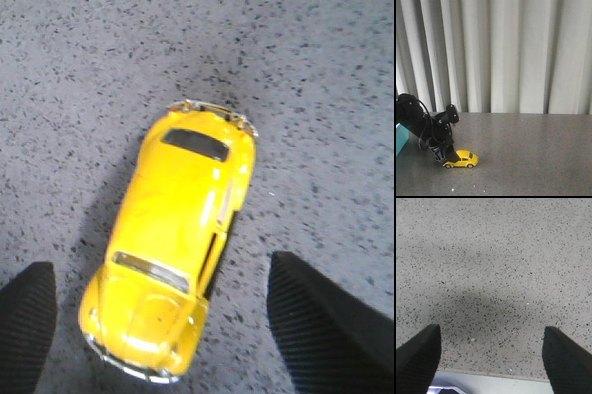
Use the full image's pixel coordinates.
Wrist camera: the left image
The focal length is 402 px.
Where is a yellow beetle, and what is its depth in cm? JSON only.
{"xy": [173, 239], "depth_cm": 14.9}
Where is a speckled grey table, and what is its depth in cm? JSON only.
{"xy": [7, 123], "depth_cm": 20.9}
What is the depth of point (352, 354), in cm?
7.1
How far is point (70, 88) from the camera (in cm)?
20.7
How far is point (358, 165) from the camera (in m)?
0.178
